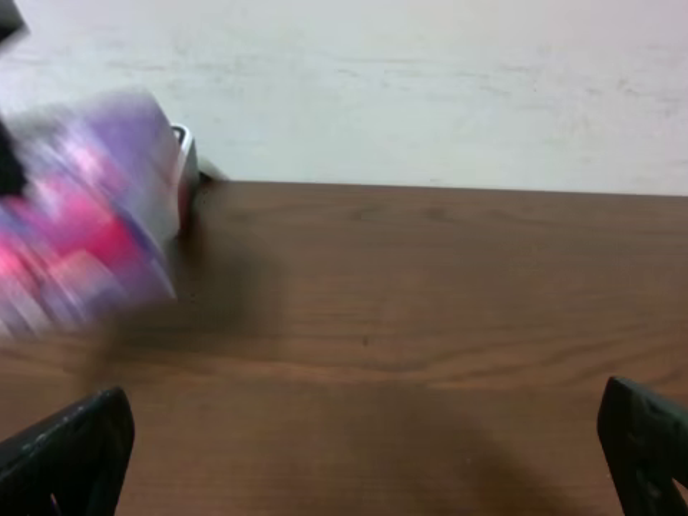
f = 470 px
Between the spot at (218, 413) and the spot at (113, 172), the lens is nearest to the spot at (113, 172).
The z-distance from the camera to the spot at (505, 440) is 28 centimetres.
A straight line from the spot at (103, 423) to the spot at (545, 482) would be 25 centimetres long.
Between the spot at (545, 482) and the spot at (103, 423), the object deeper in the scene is the spot at (545, 482).
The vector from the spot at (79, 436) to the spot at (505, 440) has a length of 26 centimetres.
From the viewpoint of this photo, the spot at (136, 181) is 24 centimetres away.
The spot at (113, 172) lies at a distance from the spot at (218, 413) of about 16 centimetres.
